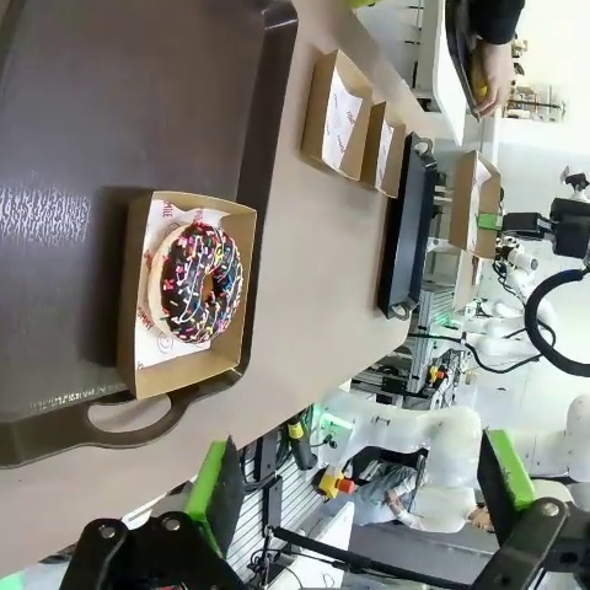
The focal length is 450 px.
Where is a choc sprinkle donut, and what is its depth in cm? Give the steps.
Pixel: (197, 251)
Endpoints: (181, 339), (210, 226)
Span in pixels = sqrt((210 - 181)^2 + (339 - 226)^2) = 117 px
True span ≈ 8.8 cm
Depth = focal length * true span / span in pixels = 450 * 8.8 / 117 = 33.8 cm
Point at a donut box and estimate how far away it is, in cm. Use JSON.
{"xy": [157, 361], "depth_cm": 33.4}
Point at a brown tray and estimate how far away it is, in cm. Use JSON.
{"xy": [114, 101], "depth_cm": 24.9}
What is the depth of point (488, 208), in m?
0.652
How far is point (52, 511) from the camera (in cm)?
24.1
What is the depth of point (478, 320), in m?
3.151
